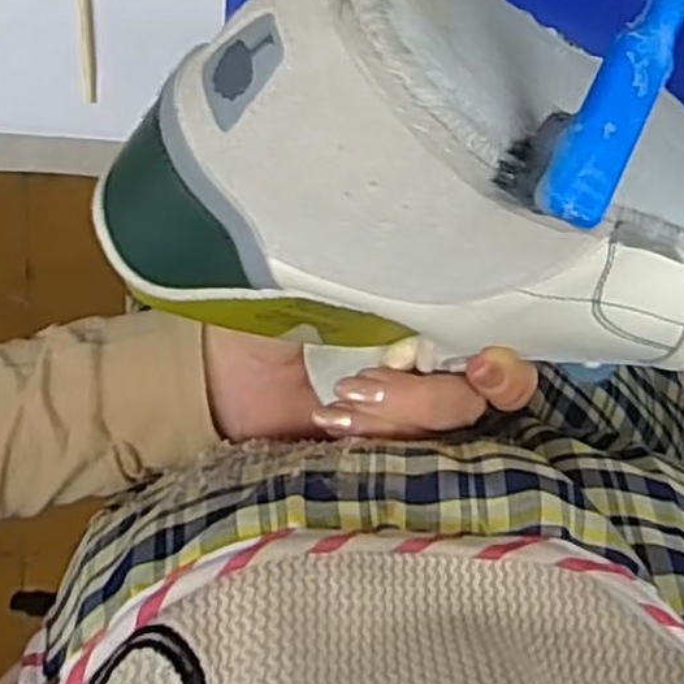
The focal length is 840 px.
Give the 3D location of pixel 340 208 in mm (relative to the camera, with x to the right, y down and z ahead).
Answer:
(0, -27, 166)

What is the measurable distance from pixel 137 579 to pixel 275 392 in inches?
3.41

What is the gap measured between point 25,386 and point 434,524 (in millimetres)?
151

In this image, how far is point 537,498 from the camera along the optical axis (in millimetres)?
233

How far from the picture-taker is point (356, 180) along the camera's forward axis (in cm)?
16.0

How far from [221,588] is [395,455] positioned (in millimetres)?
57

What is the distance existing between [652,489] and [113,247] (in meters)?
0.166

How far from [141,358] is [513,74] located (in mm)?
179

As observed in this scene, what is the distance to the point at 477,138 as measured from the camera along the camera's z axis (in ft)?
0.510

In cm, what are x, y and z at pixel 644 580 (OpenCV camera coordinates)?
(7.8, 6.0, 21.7)

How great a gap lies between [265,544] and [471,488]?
0.057 meters

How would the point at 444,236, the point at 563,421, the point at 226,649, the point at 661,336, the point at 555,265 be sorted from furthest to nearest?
the point at 563,421
the point at 661,336
the point at 226,649
the point at 555,265
the point at 444,236

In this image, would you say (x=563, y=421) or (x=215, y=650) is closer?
(x=215, y=650)

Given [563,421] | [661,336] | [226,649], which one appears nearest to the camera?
[226,649]

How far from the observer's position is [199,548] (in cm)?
23.0

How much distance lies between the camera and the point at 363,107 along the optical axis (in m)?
0.151

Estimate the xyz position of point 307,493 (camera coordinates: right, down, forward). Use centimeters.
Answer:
(-0.7, 3.9, 24.1)

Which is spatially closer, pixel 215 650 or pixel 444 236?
pixel 444 236

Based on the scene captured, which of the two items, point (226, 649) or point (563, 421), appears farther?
point (563, 421)

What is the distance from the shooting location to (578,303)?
226mm

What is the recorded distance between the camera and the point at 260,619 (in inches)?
8.77

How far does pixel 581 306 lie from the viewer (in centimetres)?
22.7

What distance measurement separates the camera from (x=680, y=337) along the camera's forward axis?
10.05 inches
